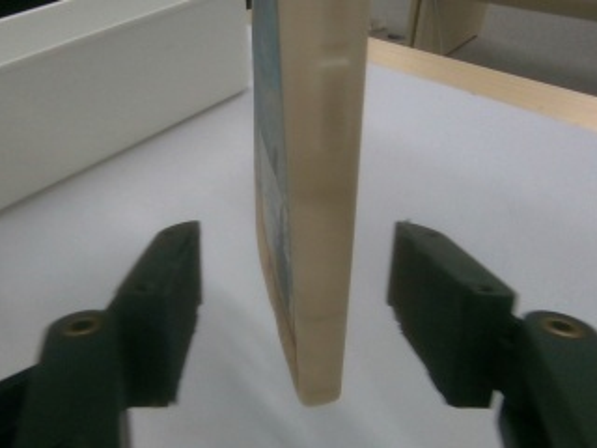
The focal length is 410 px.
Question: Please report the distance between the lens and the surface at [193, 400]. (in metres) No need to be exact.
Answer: About 0.18m.

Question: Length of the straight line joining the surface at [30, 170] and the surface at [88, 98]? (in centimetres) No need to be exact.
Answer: Just about 7cm.

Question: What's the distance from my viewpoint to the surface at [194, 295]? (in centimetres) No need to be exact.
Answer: That's 9cm.

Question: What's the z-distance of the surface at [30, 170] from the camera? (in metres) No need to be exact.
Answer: Close to 0.27m.

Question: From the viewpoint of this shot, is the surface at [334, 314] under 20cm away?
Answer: Yes

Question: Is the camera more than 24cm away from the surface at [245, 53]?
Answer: Yes

